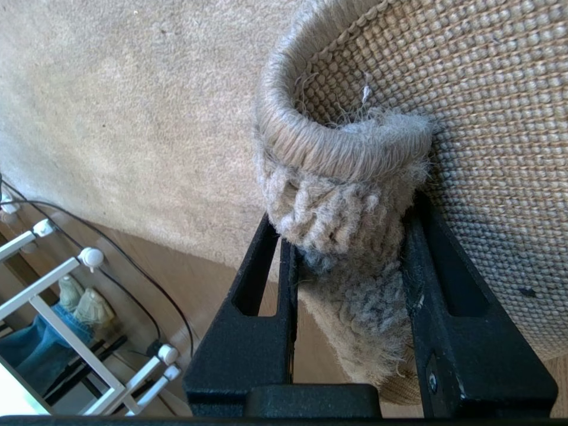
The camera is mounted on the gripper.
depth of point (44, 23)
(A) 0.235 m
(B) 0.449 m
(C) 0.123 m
B
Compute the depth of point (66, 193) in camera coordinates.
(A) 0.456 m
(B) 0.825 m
B
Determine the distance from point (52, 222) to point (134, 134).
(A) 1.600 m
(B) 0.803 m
B
